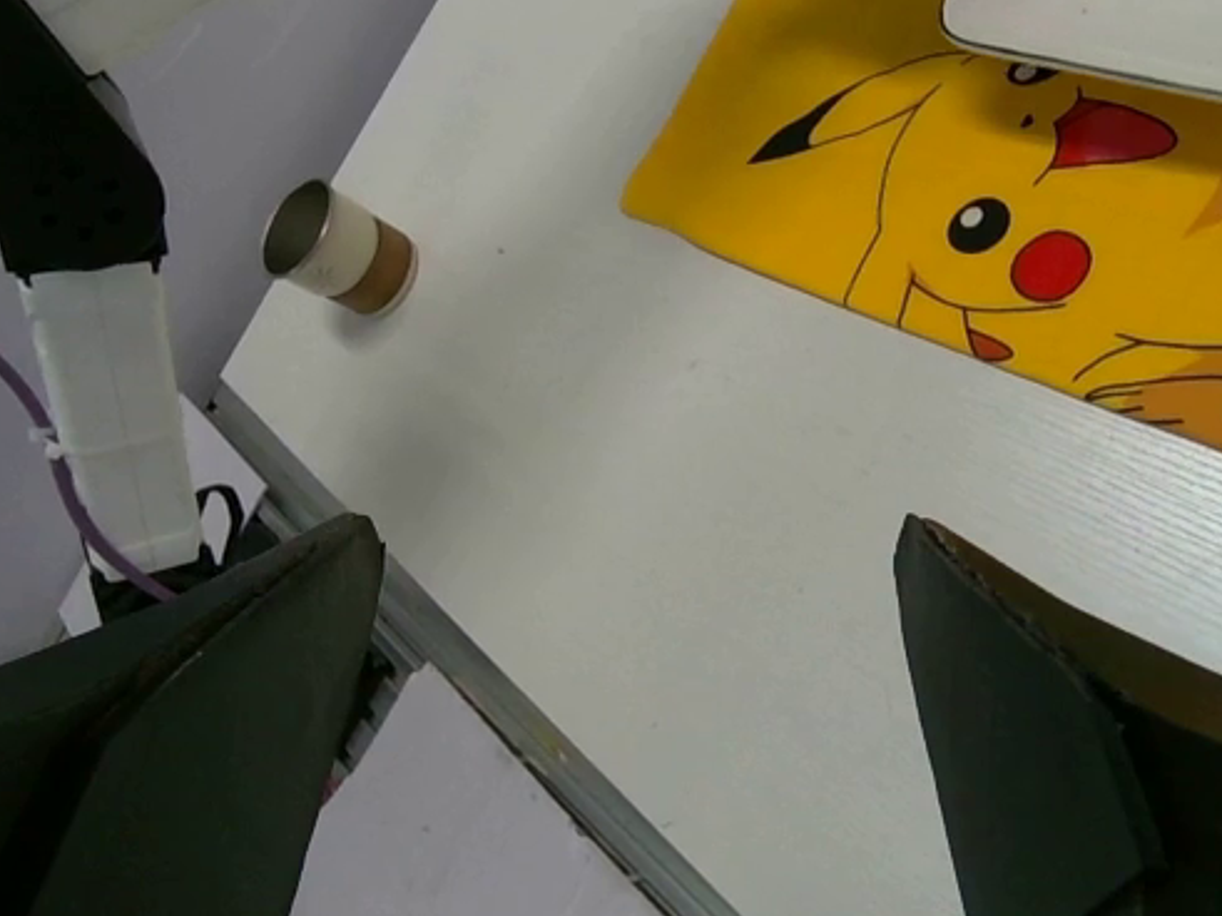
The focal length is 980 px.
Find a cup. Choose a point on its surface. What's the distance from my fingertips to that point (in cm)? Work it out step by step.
Where the fingertips would meet: pixel (636, 536), depth ≈ 14.9 cm
Cup: pixel (342, 252), depth ≈ 66.8 cm
Ahead = object depth - fingertip depth = 66.8 - 14.9 = 51.9 cm
Right of the fingertips ≈ -22.4 cm
Down from the fingertips ≈ -13.7 cm
Distance = sqrt(ahead^2 + right^2 + down^2) = sqrt(51.9^2 + (-22.4)^2 + (-13.7)^2) = 58.2 cm
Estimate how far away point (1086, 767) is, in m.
0.082
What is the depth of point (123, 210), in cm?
41.4
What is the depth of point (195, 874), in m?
0.094
